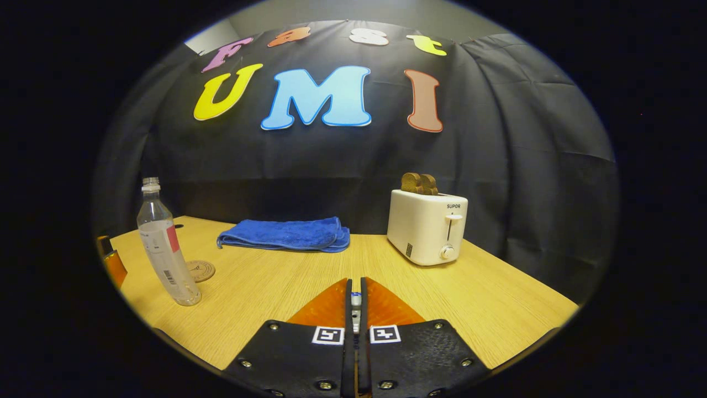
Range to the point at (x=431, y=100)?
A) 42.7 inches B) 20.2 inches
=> B) 20.2 inches
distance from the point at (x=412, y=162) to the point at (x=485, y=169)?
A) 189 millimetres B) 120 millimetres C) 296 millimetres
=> C) 296 millimetres
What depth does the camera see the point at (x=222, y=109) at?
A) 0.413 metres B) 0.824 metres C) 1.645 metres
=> A) 0.413 metres
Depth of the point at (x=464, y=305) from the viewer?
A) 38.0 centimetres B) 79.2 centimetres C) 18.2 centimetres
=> C) 18.2 centimetres
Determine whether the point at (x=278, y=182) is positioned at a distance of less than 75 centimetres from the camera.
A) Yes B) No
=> A) Yes
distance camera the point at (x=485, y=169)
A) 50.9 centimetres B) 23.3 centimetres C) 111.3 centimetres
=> A) 50.9 centimetres
